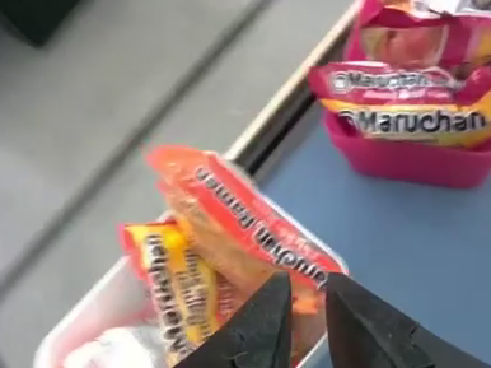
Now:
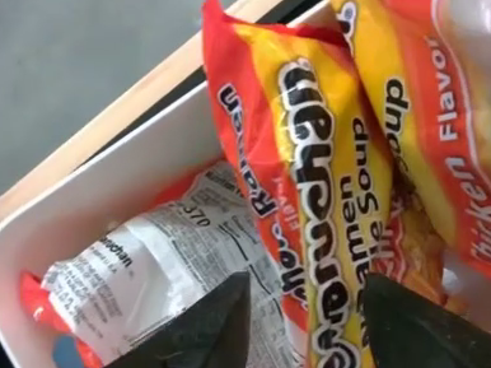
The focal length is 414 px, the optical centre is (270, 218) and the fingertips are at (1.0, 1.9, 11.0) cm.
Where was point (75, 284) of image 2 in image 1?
[81, 358]
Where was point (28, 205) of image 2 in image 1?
[66, 323]
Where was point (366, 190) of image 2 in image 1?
[195, 277]
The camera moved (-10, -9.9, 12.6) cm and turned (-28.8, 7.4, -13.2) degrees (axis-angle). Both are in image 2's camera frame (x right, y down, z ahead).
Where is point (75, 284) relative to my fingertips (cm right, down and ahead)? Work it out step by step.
Match in image 1: (81, 358)
Lens distortion: small
With the camera's turn undone = (81, 358) rotated by (28.8, -7.4, 13.2) degrees = (10, 92)
Shift in y = 92 − 284 = -192 px
Pixels from centre = 92 − 218 = -126 px
Depth = (focal length × move down − pixels from centre × move ahead) ÷ shift = (414 × (-9.9) − (-126) × 12.6) ÷ (-192) = (-4098.6 − (-1587.6)) ÷ (-192) = -2511 ÷ (-192) = 13.1 cm
Right of the camera = (x − centre x) × depth ÷ focal length = (75 − 270) × 13.1 ÷ 414 = -6.2 cm
Down from the camera = (y − centre y) × depth ÷ focal length = (284 − 218) × 13.1 ÷ 414 = 2.1 cm
Offset = (right, down, depth) − fingertips = (-6.2, 2.1, 13.1) − (1.0, 1.9, 11.0) = (-7.2, 0.2, 2.1) cm
Between the fingers? no
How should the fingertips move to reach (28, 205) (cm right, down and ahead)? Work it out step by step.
Match in image 1: (66, 323)
Lens distortion: small
With the camera's turn undone = (66, 323) rotated by (28.8, -7.4, 13.2) degrees = (-9, 49)
Shift in y = 49 − 205 = -156 px
Pixels from centre = 49 − 218 = -169 px
Depth = (focal length × move down − pixels from centre × move ahead) ÷ shift = (414 × (-9.9) − (-169) × 12.6) ÷ (-156) = (-4098.6 − (-2129.4)) ÷ (-156) = -1969.2 ÷ (-156) = 12.6 cm
Right of the camera = (x − centre x) × depth ÷ focal length = (28 − 270) × 12.6 ÷ 414 = -7.4 cm
Down from the camera = (y − centre y) × depth ÷ focal length = (205 − 218) × 12.6 ÷ 414 = -0.4 cm
Offset = (right, down, depth) − fingertips = (-7.4, -0.4, 12.6) − (1.0, 1.9, 11.0) = (-8.4, -2.3, 1.6) cm
Between the fingers? no
